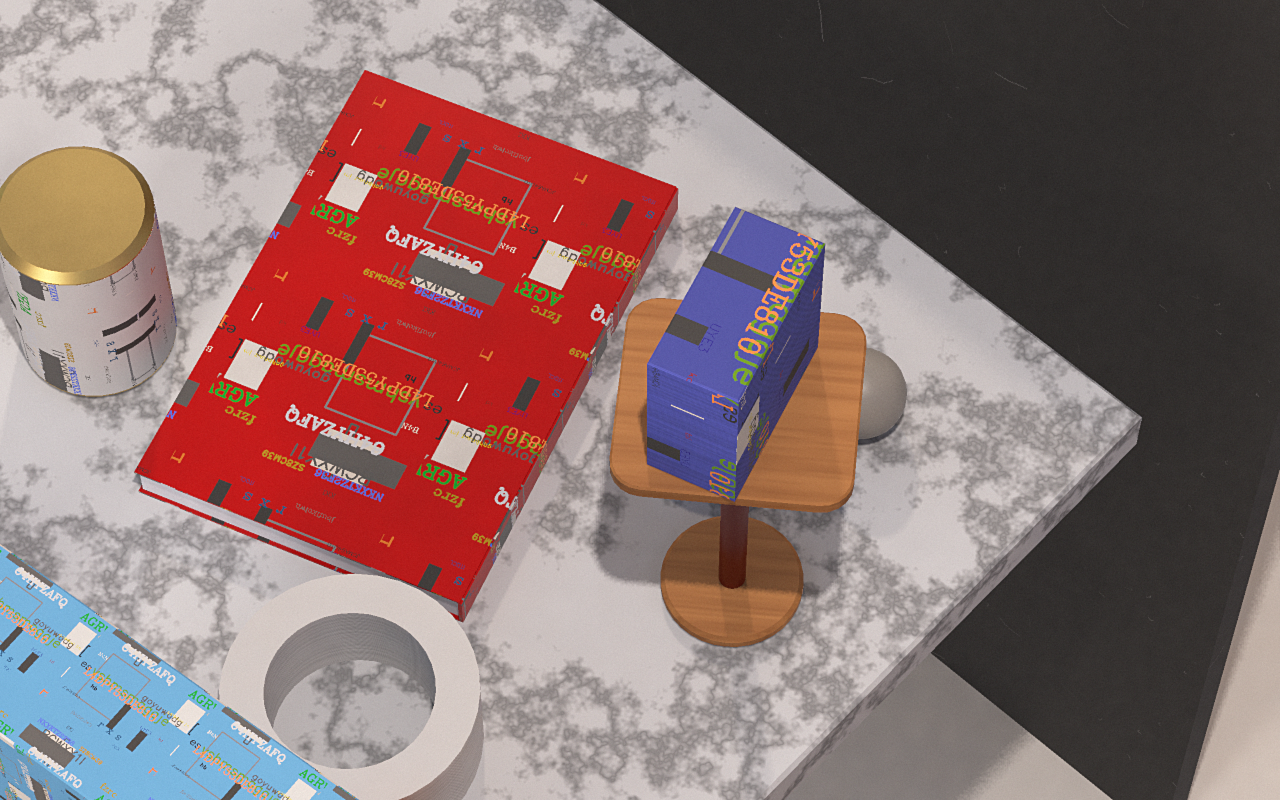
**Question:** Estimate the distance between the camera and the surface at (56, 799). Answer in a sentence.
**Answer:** I'd say 1.57 m.

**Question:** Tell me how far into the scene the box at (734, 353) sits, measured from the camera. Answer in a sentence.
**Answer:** That's 1.66 m.

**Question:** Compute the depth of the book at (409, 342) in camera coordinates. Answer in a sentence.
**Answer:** Its depth is about 1.94 m.

